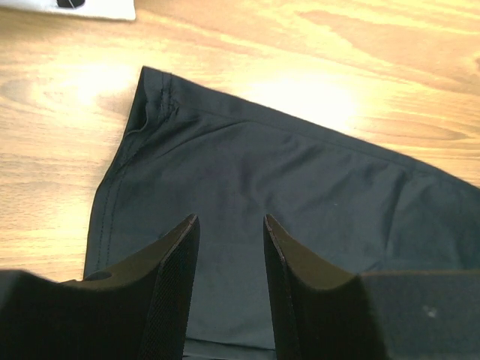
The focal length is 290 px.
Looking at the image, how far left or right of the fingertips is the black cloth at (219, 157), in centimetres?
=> left 1.1 centimetres
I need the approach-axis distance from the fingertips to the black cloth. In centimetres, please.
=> approx. 7.7 centimetres
